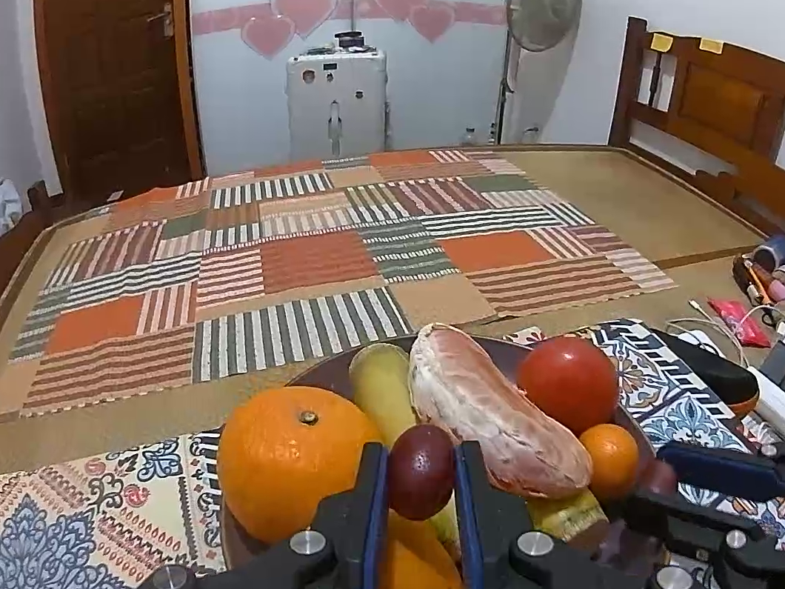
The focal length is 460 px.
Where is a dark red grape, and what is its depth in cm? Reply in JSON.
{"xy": [421, 471], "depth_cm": 11.0}
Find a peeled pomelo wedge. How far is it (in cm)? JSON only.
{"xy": [495, 419], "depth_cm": 15.2}
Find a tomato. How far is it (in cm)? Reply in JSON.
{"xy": [567, 382], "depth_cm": 19.3}
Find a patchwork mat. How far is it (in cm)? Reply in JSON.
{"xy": [314, 264], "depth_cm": 72.3}
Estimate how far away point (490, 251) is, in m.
0.78
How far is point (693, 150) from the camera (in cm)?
119.3
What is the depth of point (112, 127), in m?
1.85
